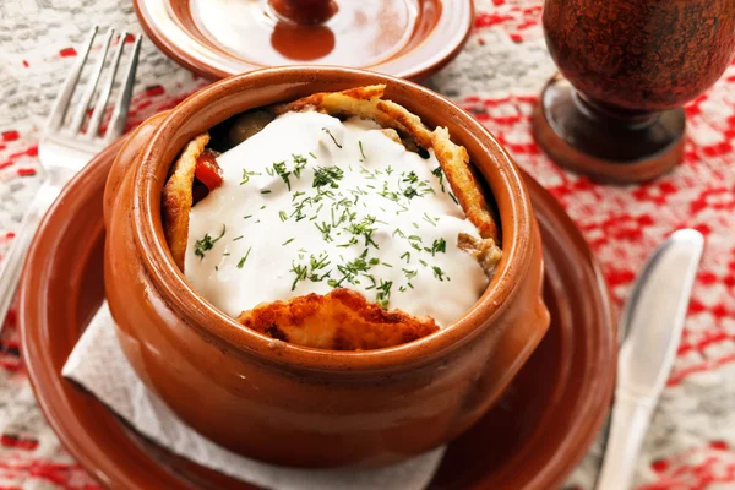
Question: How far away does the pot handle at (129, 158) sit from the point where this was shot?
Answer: 39.3 cm

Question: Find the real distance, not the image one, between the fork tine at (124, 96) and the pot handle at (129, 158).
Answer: 12.3 cm

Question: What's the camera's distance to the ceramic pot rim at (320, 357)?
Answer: 34.1 cm

